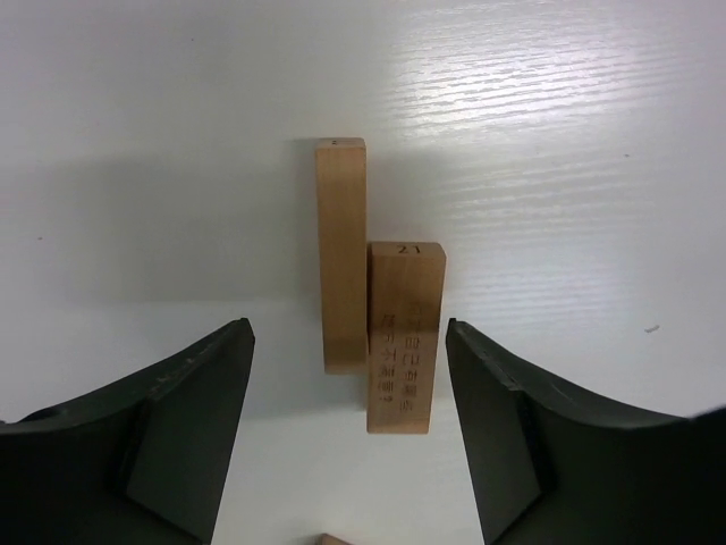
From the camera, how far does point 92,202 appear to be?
0.491 ft

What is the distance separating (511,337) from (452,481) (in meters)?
0.078

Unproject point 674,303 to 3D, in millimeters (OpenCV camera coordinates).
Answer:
(119, 12, 171)

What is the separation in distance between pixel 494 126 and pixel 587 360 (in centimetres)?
10.3

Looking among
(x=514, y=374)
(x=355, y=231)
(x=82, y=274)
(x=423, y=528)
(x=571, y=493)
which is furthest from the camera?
(x=423, y=528)

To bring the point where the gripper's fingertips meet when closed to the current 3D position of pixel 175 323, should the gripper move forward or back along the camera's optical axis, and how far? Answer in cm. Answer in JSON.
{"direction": "forward", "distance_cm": 1.9}

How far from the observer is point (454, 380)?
13.4 cm

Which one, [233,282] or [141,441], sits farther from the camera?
[233,282]

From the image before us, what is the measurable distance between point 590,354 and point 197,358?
15.0cm

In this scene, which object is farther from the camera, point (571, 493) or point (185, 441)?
point (185, 441)

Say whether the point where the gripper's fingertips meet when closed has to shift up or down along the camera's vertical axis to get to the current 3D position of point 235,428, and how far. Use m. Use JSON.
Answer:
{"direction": "down", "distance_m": 0.026}

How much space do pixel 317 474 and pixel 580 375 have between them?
0.122m

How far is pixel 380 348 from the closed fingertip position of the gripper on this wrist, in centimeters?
1.7

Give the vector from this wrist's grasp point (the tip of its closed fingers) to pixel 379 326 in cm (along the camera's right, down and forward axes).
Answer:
(1.1, 0.0, 0.6)

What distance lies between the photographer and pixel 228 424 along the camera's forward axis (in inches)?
4.77

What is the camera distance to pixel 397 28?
0.132 metres

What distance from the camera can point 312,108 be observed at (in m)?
0.140

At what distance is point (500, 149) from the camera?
14.7cm

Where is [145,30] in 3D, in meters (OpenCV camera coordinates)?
(-0.066, -0.072, 0.130)

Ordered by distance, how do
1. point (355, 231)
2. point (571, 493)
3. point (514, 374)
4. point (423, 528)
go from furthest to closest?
1. point (423, 528)
2. point (355, 231)
3. point (514, 374)
4. point (571, 493)

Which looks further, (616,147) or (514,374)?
(616,147)

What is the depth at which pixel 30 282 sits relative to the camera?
0.160m

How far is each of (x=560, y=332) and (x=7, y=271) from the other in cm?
20.8

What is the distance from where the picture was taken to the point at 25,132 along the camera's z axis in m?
0.140

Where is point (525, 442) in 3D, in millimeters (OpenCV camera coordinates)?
(26, 28, 73)

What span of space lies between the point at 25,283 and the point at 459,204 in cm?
15.9

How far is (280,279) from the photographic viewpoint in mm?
162
